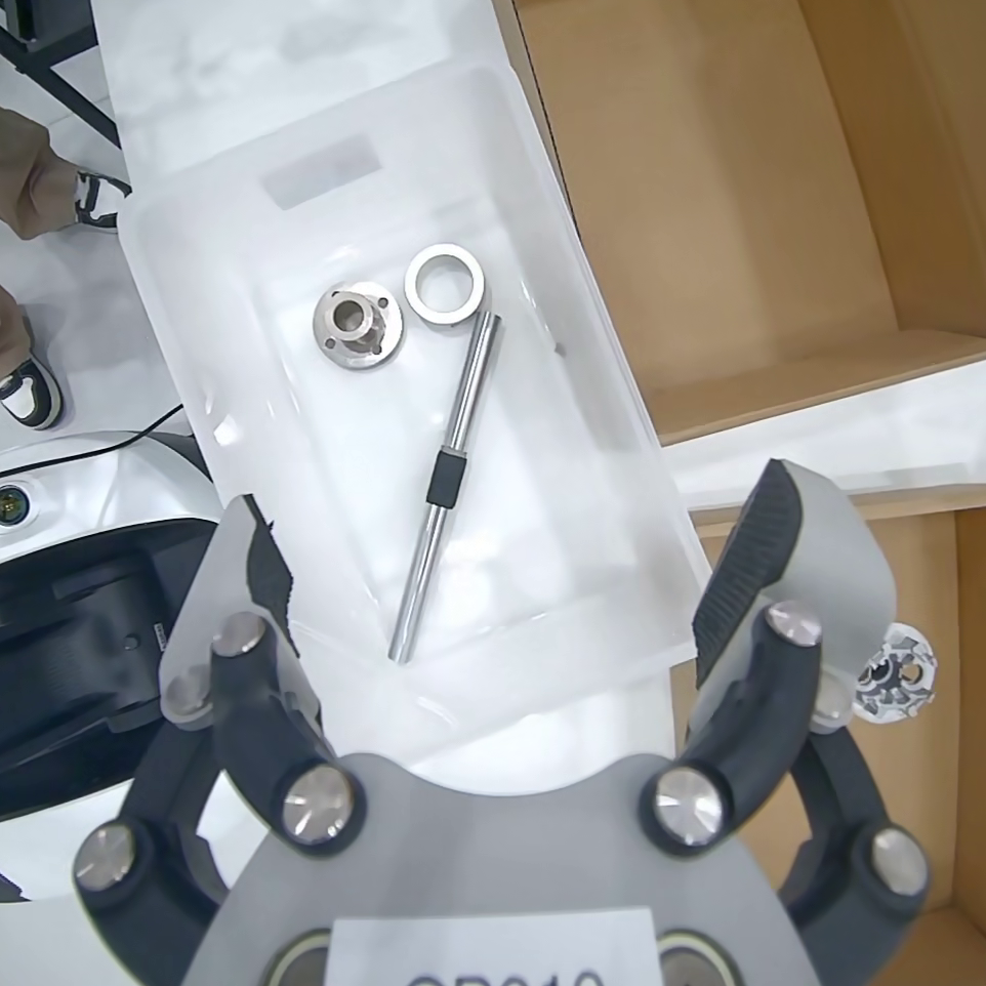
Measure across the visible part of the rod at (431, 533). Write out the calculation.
Physical size ~ 22.8 cm
Edges: (398, 662), (490, 312)
Apparent size = sqrt((490 - 398)**2 + (662 - 312)**2) = 362 px
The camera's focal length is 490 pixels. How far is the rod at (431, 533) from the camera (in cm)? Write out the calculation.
Depth = focal length * physical size / apparent size = 490 * 22.8 / 362 = 30.9 cm
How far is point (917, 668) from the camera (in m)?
0.260
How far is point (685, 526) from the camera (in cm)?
23.8
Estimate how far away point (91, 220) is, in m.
0.826
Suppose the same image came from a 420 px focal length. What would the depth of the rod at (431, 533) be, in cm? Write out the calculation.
Depth = focal length * physical size / apparent size = 420 * 22.8 / 362 = 26.5 cm
